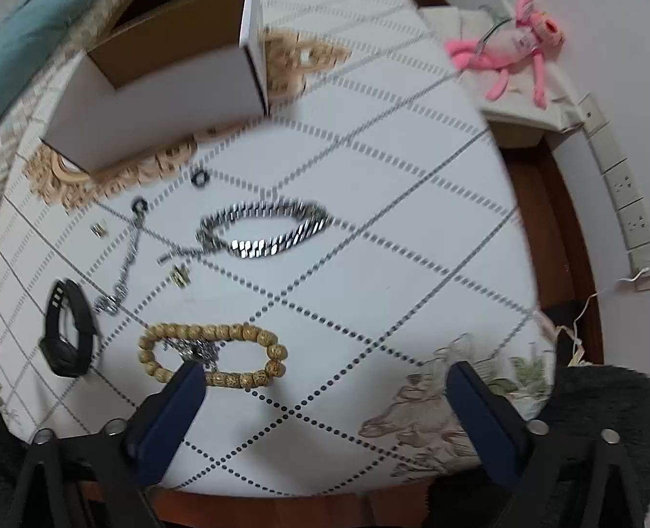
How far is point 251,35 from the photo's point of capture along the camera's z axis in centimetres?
13.9

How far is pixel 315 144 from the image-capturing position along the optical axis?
194mm

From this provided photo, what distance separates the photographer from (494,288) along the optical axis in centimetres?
16.6

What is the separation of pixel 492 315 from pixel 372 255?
8.5cm

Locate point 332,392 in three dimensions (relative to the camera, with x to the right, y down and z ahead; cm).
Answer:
(0.4, 7.2, 15.6)

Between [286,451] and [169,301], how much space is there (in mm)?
117

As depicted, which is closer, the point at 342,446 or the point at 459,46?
the point at 342,446

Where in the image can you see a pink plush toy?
(517, 46)

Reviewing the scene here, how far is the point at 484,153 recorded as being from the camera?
7.43 inches

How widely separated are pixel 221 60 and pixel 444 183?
0.164 m

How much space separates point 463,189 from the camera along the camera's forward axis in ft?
0.597

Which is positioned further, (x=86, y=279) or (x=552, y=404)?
(x=86, y=279)

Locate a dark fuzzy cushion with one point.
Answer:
(602, 415)

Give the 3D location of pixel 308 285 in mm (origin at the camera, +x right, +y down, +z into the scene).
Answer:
(-10, 12, 171)

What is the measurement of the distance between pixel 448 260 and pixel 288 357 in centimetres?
11.0

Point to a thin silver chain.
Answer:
(127,265)

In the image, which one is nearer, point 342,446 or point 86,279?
point 342,446

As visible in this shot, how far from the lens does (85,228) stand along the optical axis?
0.188m

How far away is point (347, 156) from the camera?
190 mm

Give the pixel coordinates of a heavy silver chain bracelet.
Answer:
[264, 235]

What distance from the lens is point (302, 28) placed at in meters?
0.232

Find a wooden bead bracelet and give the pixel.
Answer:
[221, 332]
